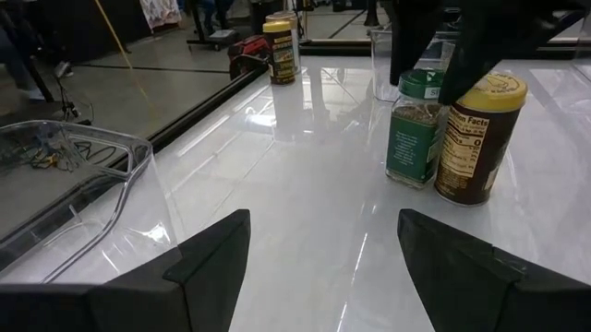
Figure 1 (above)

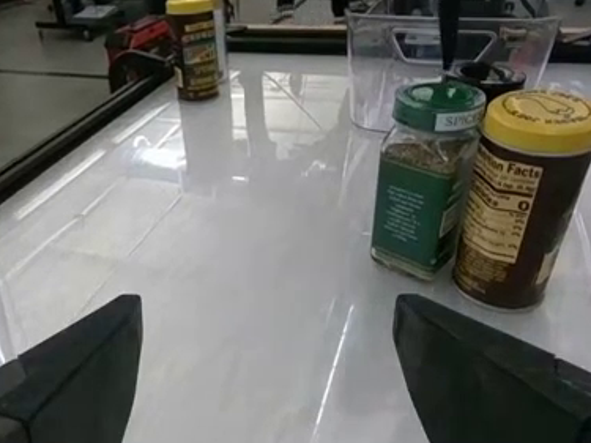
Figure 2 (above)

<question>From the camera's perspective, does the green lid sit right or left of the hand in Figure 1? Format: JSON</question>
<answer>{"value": "right"}</answer>
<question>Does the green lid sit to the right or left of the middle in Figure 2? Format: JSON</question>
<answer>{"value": "right"}</answer>
